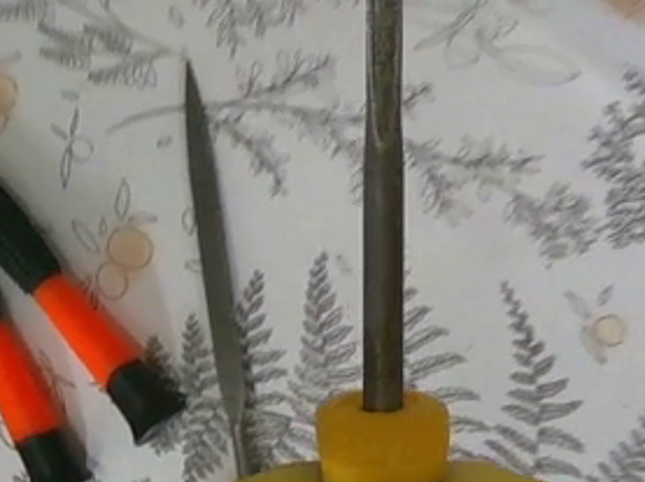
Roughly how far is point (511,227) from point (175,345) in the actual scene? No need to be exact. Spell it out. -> nine centimetres
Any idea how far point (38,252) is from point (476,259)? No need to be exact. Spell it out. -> eleven centimetres
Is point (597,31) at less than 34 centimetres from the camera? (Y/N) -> Y
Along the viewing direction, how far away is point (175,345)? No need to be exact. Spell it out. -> twenty-five centimetres
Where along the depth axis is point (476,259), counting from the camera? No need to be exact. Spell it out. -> twenty-three centimetres
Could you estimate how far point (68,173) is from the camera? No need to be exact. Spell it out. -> twenty-five centimetres
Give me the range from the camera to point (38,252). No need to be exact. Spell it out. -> twenty-four centimetres
